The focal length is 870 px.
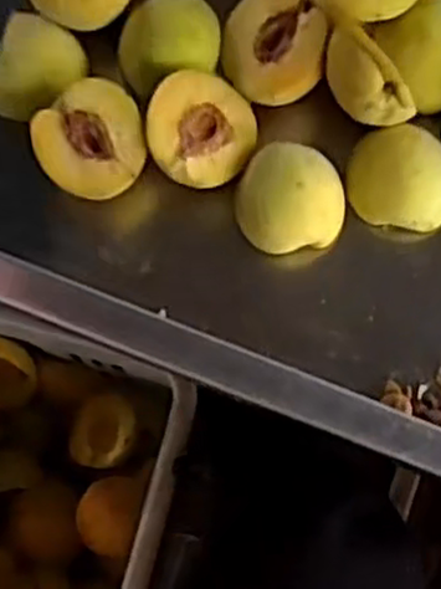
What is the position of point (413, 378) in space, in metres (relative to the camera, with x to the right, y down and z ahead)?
(0.100, 0.043, 0.447)

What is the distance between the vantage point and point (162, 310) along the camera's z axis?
47.6 cm

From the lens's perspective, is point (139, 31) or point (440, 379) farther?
point (139, 31)

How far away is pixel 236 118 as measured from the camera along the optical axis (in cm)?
47.6

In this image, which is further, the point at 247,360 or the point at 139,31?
the point at 139,31

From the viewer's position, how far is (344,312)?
0.471m

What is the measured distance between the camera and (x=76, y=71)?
500mm

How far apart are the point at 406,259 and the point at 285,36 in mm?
132

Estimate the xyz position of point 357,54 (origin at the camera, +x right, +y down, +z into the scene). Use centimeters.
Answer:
(6.9, -11.7, 44.7)

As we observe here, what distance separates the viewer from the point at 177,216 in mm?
503

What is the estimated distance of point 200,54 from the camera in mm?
482

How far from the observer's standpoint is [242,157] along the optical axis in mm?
475

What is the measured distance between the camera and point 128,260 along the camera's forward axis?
19.31 inches

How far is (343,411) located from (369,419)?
0.041 feet

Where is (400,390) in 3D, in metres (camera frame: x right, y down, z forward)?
(0.093, 0.050, 0.443)

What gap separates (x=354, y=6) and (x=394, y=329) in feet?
0.529

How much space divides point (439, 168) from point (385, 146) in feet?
0.100

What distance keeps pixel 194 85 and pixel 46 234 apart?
0.111m

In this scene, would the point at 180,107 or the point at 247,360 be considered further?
the point at 180,107

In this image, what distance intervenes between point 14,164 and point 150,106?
0.279ft

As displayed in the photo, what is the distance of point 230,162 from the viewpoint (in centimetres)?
47.2
